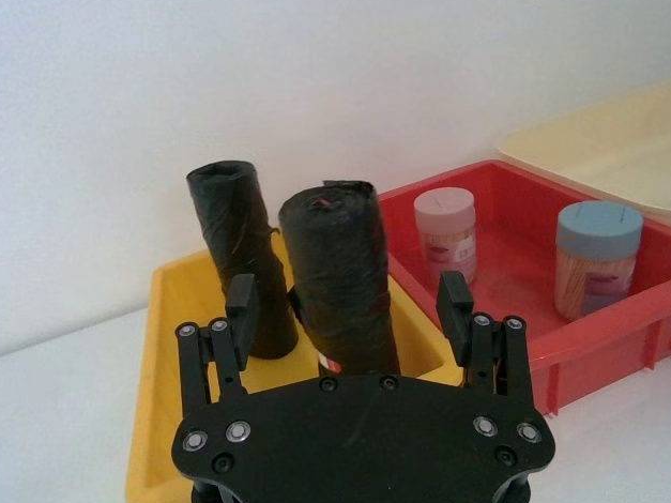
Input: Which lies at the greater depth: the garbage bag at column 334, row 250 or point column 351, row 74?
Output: Point column 351, row 74, it's more distant.
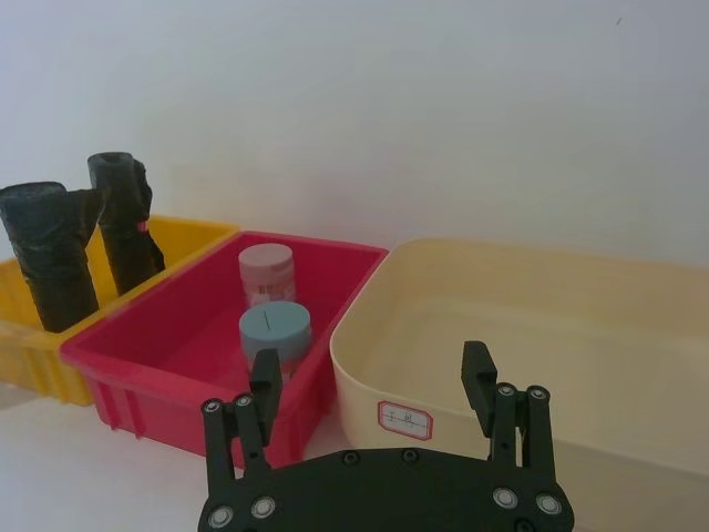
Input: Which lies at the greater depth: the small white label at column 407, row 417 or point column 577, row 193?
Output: Point column 577, row 193, it's more distant.
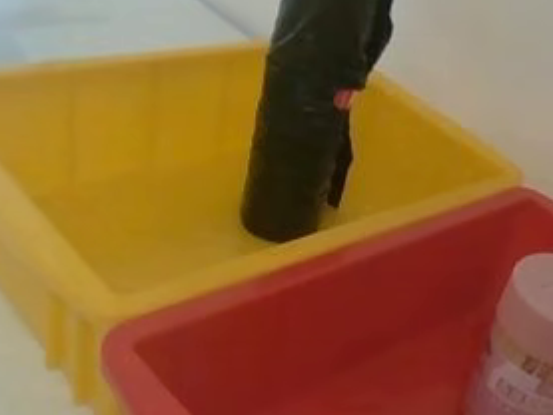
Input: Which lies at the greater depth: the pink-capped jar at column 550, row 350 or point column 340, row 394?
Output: Point column 340, row 394, it's more distant.
